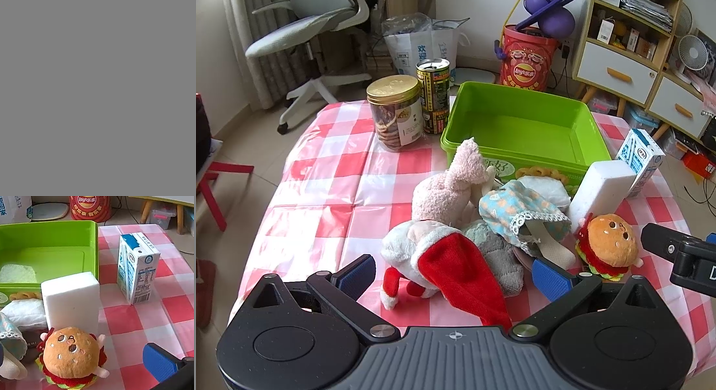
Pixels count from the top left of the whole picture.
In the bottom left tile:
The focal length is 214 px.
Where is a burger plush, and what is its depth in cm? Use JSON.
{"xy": [71, 359], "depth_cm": 22.1}
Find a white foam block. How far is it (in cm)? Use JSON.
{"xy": [71, 302], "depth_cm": 26.1}
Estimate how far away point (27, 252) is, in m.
0.485
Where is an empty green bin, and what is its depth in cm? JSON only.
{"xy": [28, 256], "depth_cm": 47.6}
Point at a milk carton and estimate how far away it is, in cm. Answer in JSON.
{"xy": [137, 267], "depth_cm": 29.9}
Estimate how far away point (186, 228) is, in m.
1.060
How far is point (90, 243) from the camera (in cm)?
47.6
